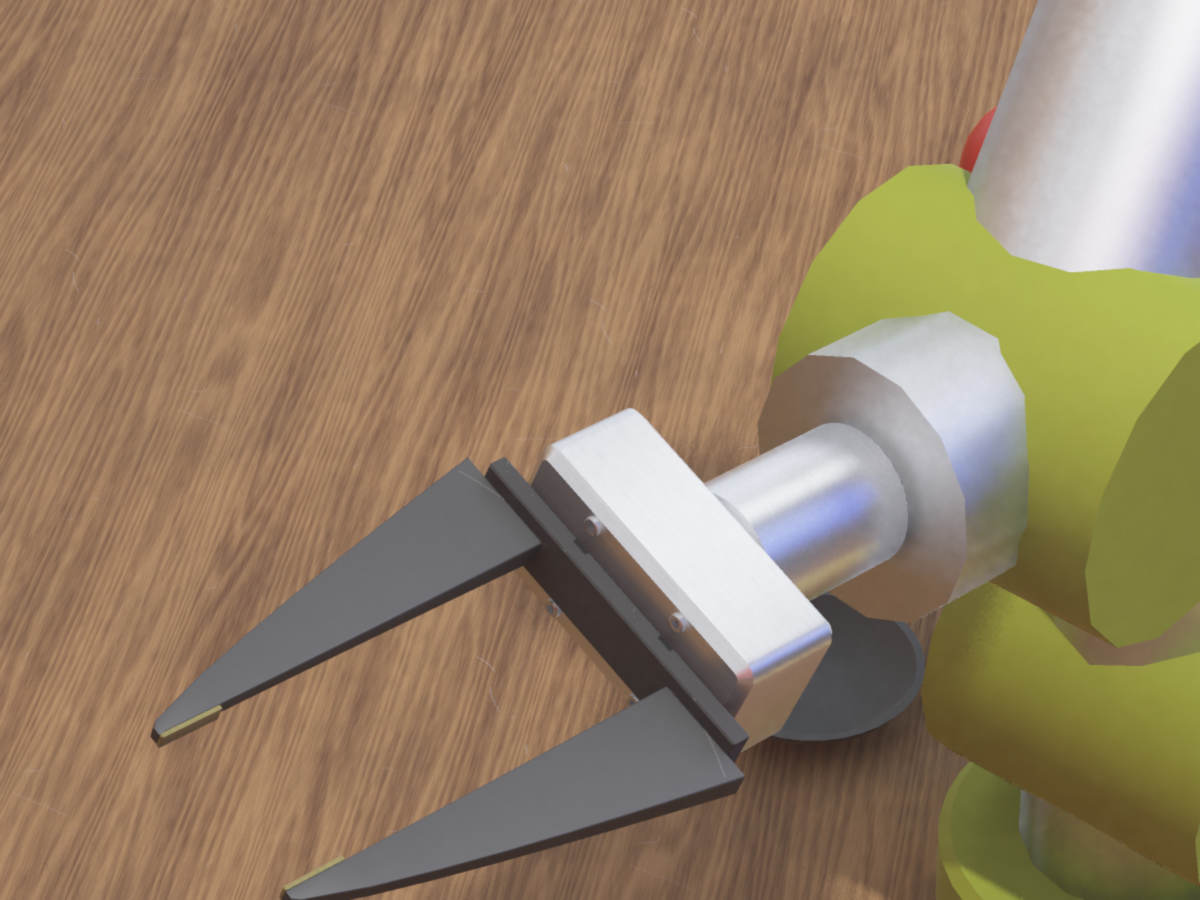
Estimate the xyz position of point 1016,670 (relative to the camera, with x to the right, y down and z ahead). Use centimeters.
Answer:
(13.3, 7.1, 131.0)

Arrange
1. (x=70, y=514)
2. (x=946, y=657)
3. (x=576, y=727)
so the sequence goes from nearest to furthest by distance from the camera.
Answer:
(x=946, y=657) < (x=576, y=727) < (x=70, y=514)

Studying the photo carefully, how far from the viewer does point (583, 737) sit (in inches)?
39.57

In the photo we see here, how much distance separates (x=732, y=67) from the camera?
1812 millimetres

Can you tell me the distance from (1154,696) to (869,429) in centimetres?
24.1

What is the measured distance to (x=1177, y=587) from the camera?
1126 millimetres

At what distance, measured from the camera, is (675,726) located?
3.332ft

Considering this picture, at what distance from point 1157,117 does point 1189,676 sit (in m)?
0.242

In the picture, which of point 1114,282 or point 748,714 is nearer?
point 748,714

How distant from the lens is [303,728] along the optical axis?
1.480 meters

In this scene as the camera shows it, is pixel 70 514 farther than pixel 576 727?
Yes

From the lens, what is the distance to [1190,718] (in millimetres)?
1276

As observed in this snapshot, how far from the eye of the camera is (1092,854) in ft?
4.399

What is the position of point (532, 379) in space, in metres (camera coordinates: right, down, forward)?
(-0.027, -0.028, 1.638)

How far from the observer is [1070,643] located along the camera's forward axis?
1301 mm

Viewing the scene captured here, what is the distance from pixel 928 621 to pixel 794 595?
1.626ft

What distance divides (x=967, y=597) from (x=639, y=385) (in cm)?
33.7

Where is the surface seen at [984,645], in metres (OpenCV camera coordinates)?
(0.124, 0.063, 1.317)

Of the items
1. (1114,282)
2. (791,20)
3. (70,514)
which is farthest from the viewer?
(791,20)

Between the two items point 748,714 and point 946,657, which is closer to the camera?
point 748,714

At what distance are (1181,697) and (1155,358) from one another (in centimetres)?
23.4

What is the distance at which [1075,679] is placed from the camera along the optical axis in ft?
4.260

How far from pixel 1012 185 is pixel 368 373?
1.871 ft
